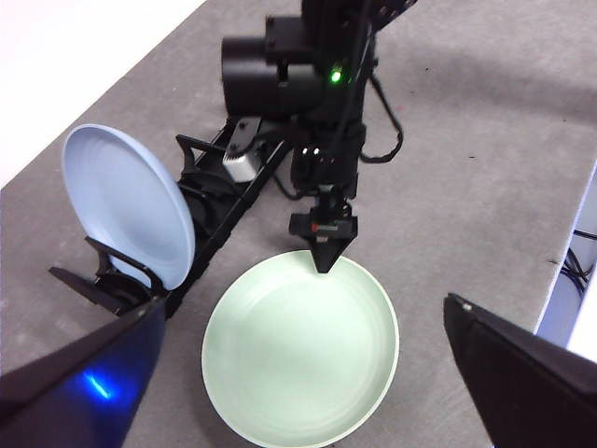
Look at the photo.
<question>how to center the jaws on the plate at (x=299, y=354)? left or right, up or down, how much</question>
<answer>left by 0.6 cm and down by 20.9 cm</answer>
<question>Along the gripper's pointing direction, would the plate at (x=299, y=354) lie beyond a 40 cm advance?</question>
<answer>nope</answer>
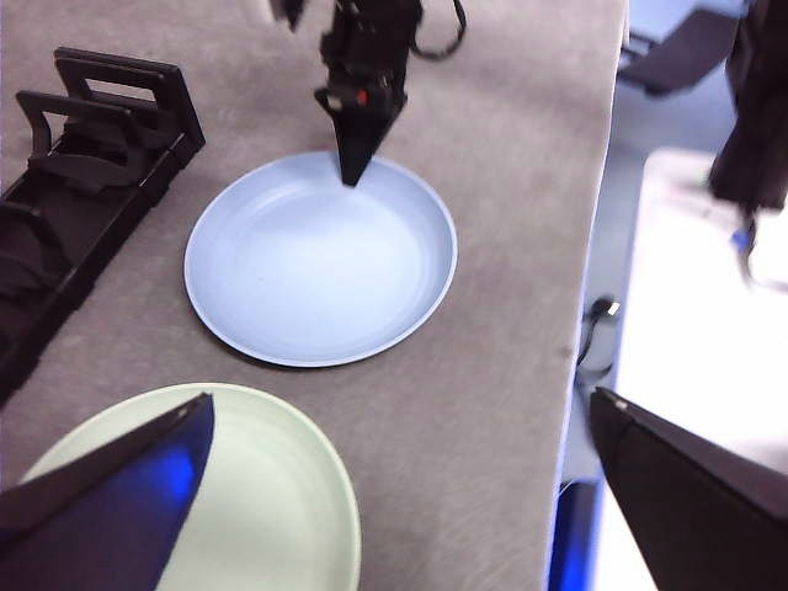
<question>Along the gripper's pointing direction, would the black plate rack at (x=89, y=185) lie beyond a 30 cm advance?</question>
<answer>yep</answer>
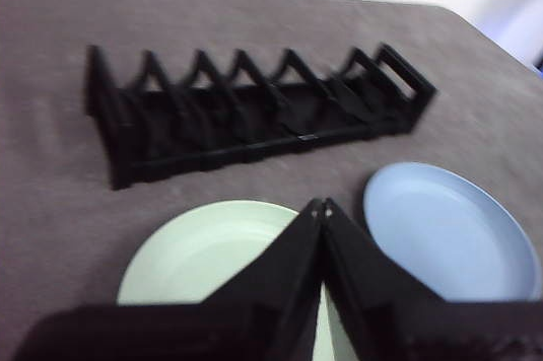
<question>Along the gripper's pointing direction, would the black plate rack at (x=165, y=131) lie beyond a 72 cm advance?</question>
<answer>nope</answer>
